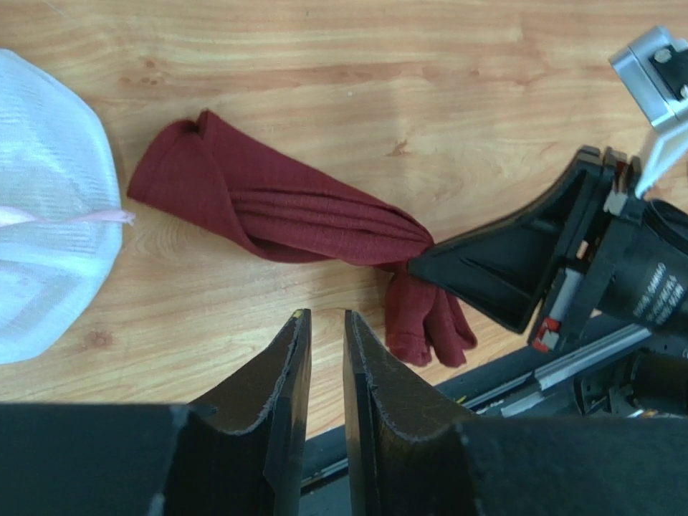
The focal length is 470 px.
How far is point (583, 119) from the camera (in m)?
0.480
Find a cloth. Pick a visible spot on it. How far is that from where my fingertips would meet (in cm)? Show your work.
Where the fingertips would meet: at (327, 322), depth ~ 14.9 cm
Cloth: at (213, 178), depth ~ 26.5 cm
Forward = object depth - fingertip depth = 26.5 - 14.9 = 11.6 cm
Right of the fingertips ~ -6.6 cm
Down from the fingertips ~ -6.7 cm
Distance = sqrt(forward**2 + right**2 + down**2) = sqrt(11.6**2 + (-6.6)**2 + (-6.7)**2) = 14.9 cm
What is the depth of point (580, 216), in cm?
22.3
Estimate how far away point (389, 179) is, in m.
0.378
